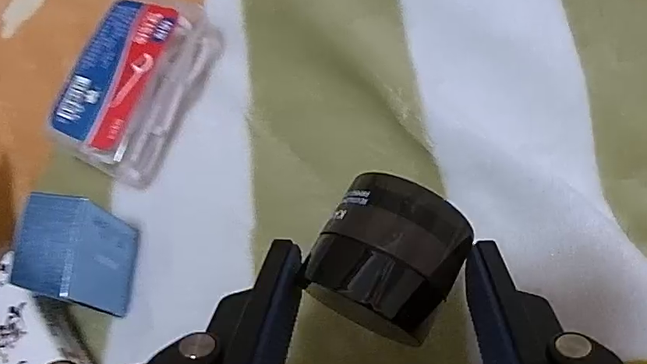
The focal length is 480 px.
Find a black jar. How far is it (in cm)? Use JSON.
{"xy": [392, 253], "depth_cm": 10.2}
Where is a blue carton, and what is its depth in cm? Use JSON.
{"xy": [76, 253], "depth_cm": 13.4}
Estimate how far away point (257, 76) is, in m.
0.19
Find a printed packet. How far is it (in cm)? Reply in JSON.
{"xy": [6, 343], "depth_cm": 12.6}
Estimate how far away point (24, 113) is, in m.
0.20
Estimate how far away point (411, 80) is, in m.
0.18
